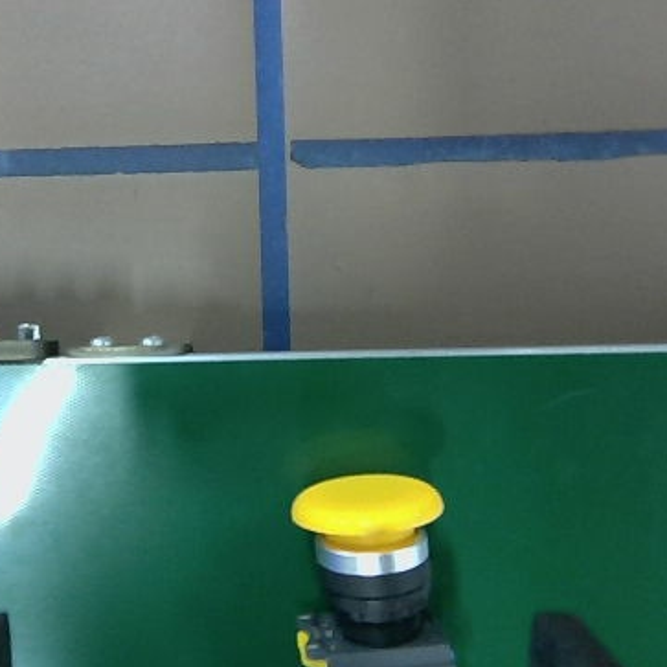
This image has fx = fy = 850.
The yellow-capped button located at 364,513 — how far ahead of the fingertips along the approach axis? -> Approximately 2.9 inches.
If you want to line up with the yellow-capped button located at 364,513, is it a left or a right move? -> Right.
